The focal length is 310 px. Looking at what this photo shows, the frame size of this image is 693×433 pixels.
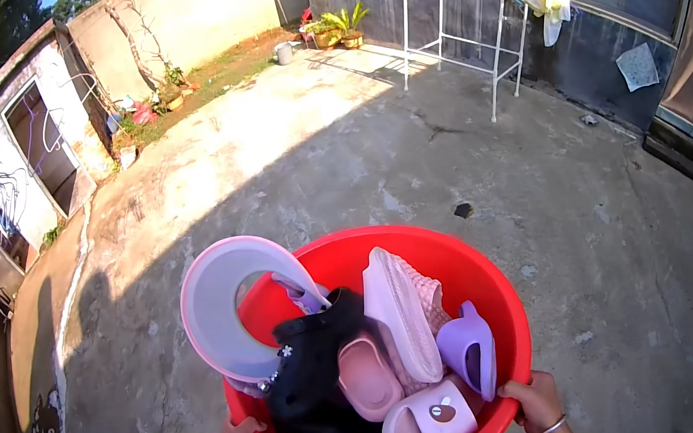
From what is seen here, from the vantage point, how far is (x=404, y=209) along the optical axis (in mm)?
2069

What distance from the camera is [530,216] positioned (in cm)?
180.7

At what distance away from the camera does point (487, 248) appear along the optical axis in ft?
5.75

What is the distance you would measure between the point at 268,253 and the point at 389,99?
311.6 centimetres

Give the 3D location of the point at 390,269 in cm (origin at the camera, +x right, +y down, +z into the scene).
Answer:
(7.2, 8.7, 51.0)

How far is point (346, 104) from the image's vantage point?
10.862 ft

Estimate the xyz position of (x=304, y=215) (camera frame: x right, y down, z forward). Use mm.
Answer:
(-301, -10, 2236)

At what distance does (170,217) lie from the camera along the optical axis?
8.748 feet

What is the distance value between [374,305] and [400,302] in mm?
40

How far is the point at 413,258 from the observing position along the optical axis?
629mm

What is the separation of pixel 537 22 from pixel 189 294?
133.52 inches

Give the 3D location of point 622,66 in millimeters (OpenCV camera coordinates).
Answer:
(2794, -1620, 2011)

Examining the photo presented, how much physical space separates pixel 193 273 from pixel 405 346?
1.053ft

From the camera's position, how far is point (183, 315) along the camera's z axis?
1.336 ft

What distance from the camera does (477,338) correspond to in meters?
0.37

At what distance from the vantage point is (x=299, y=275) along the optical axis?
48.2cm
